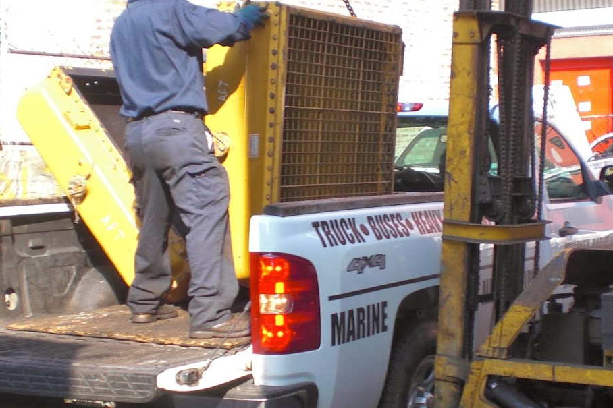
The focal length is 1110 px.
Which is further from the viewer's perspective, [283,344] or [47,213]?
[47,213]

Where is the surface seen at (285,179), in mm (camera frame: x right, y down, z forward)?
(-97, -118, 5289)

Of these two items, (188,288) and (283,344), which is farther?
(188,288)

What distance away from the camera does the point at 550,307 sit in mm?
5403

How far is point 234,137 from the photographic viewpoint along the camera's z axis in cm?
527

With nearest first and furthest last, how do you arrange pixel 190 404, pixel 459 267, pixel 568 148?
pixel 190 404 → pixel 459 267 → pixel 568 148

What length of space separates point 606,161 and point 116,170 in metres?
14.2

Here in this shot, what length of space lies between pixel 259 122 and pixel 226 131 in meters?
0.23

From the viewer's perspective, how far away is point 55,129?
5545 mm

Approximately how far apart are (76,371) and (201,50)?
1.74 metres

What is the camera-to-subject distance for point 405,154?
690 centimetres

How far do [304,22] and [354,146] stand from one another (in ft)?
2.71

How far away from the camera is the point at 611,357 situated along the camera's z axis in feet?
15.6

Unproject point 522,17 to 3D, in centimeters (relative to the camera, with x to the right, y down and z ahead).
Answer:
(104, -90, 533)

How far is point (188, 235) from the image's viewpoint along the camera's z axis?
504 cm

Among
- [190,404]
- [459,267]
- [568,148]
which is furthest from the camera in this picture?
[568,148]

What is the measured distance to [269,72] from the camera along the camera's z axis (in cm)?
510

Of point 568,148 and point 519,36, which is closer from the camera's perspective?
point 519,36

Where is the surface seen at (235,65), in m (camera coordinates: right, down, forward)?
(-0.33, -0.66, 5.31)

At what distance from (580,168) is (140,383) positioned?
418 centimetres

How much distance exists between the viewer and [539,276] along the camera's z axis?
199 inches

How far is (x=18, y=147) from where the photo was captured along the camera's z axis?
32.5ft

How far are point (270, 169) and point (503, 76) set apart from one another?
1.30 metres
